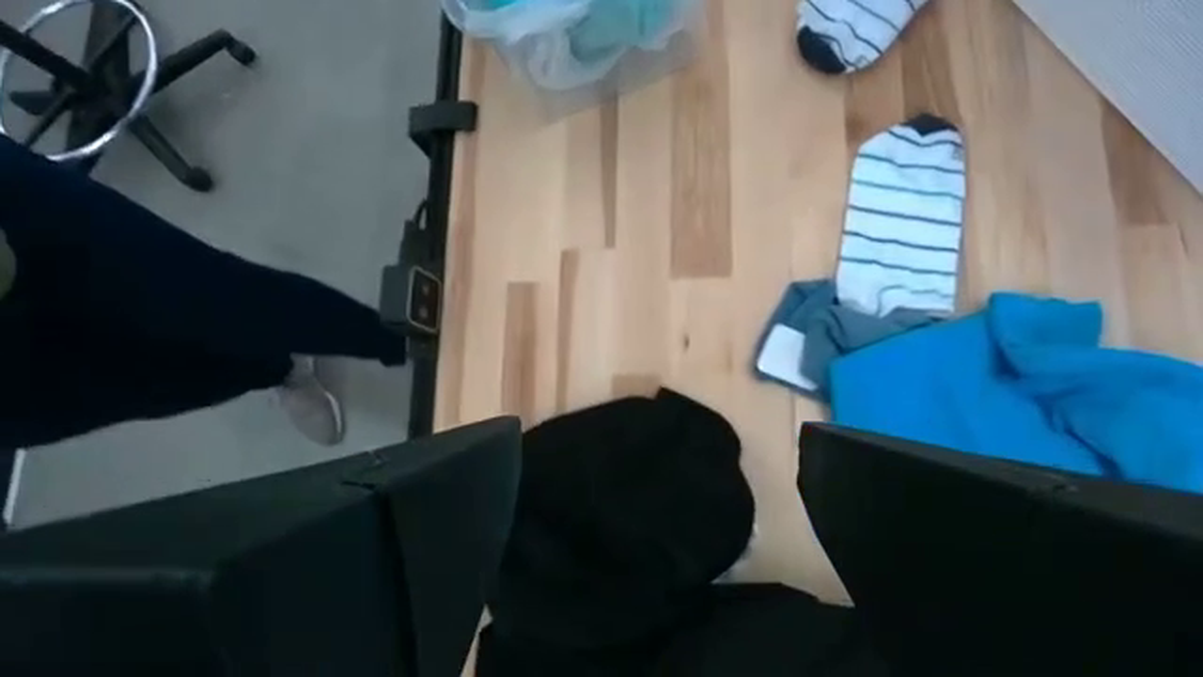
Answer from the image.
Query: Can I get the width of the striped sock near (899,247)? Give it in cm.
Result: 7.9
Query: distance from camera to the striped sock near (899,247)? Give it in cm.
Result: 43.9
